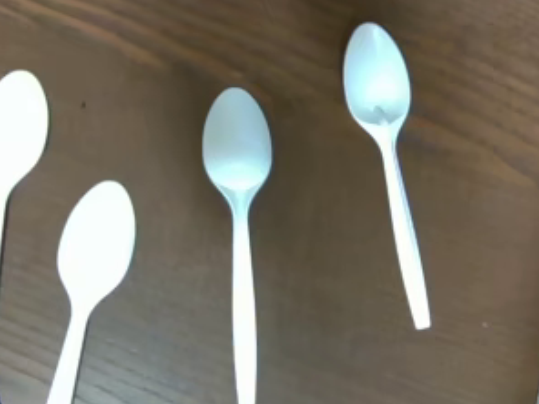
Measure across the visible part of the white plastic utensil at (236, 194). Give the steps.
Real size ≈ 15.5 cm
Endpoints: (236, 88), (236, 379)
Size in the image = 379 − 88 = 291 px
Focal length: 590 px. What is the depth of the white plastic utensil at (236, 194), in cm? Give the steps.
Depth = focal length × real size / size in the image = 590 × 15.5 / 291 = 31.4 cm
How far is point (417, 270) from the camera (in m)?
0.323
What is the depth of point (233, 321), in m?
0.309
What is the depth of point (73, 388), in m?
0.295
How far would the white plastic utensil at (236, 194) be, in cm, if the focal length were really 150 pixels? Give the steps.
Depth = focal length × real size / size in the image = 150 × 15.5 / 291 = 8.0 cm
